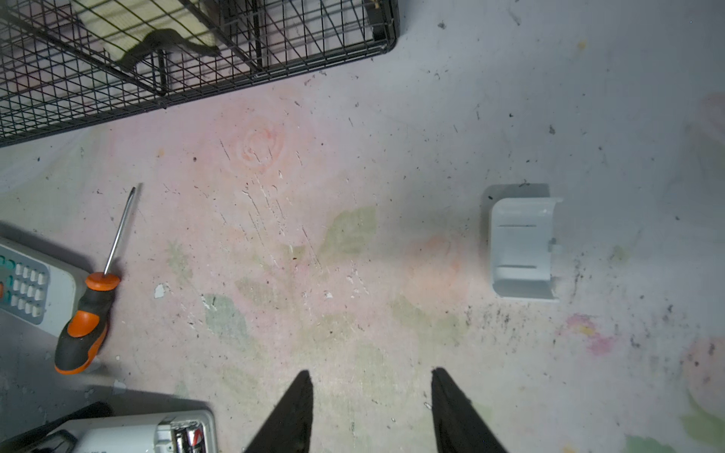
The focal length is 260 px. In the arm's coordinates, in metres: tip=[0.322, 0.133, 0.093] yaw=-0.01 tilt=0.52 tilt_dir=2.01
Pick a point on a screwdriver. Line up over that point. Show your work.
Screwdriver: at (84, 332)
Spot straight below the gripper: (394, 315)
Error right in the image: about -0.247 m
Error up in the image: about -0.021 m
Image right, in the arm's axes = (cos(yaw), sin(yaw)) = (cos(-0.01), sin(-0.01)) = (1.000, -0.010)
Image up, in the arm's axes = (-sin(yaw), cos(yaw)) = (0.010, 1.000)
Move = error right * image right + error up * image up = -0.247 * (1.000, -0.010) + (-0.021) * (0.010, 1.000) = (-0.247, -0.019) m
New position = tip + move = (0.322, 0.133) + (-0.247, -0.019) = (0.075, 0.114) m
Distance to move = sqrt((-0.247)^2 + (-0.019)^2) = 0.248 m
Lined up before moving (within 0.02 m)? 0.248 >= 0.02, so no
